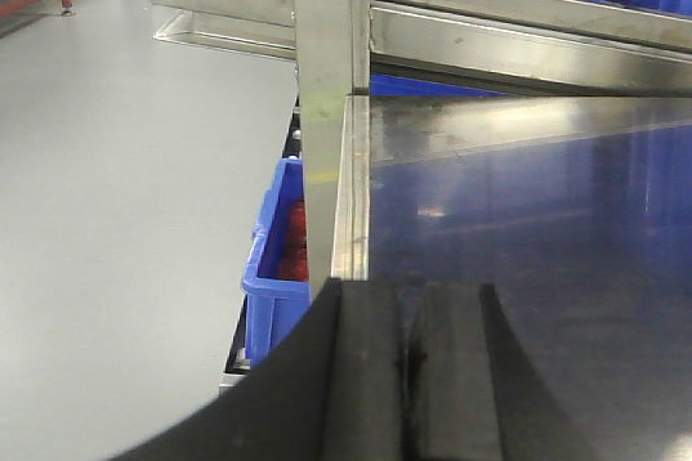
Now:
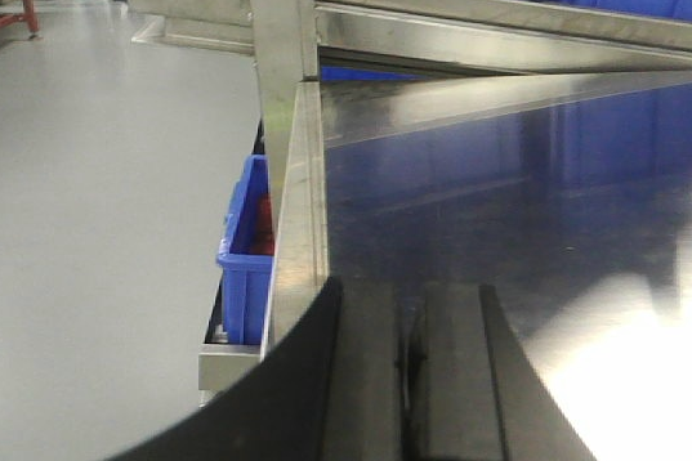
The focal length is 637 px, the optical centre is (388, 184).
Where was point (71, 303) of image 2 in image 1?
[87, 300]
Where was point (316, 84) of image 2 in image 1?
[366, 98]
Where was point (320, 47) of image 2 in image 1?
[373, 54]
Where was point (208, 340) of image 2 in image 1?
[229, 368]
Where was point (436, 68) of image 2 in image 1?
[509, 83]
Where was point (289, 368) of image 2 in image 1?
on the gripper
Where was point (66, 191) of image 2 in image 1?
[89, 177]
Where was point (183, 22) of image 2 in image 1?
[215, 18]
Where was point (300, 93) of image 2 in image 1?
[348, 108]
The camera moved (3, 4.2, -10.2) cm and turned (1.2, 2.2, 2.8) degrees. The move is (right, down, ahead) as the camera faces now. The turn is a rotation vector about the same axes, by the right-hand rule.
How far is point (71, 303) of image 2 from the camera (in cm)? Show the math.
In image 1: (87, 300)
Lens distortion: small
Corrected for the turn = (87, 300) rotated by (-1.2, -2.2, -2.8) degrees = (62, 332)
Disparity in y = 332 − 303 = 29 px
Pixels from centre = 332 − 184 = 148 px
Depth = (focal length × move down − pixels from centre × move ahead) / disparity = (637 × 4.2 − 148 × (-10.2)) / 29 = (2675.4 − (-1509.6)) / 29 = 4185 / 29 = 144.3 cm
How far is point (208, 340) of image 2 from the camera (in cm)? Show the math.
In image 1: (229, 368)
Lens distortion: small
Corrected for the turn = (229, 368) rotated by (-1.2, -2.2, -2.8) degrees = (211, 393)
Disparity in y = 393 − 340 = 53 px
Pixels from centre = 393 − 184 = 209 px
Depth = (focal length × move down − pixels from centre × move ahead) / disparity = (637 × 4.2 − 209 × (-10.2)) / 53 = (2675.4 − (-2131.8)) / 53 = 4807.2 / 53 = 90.7 cm
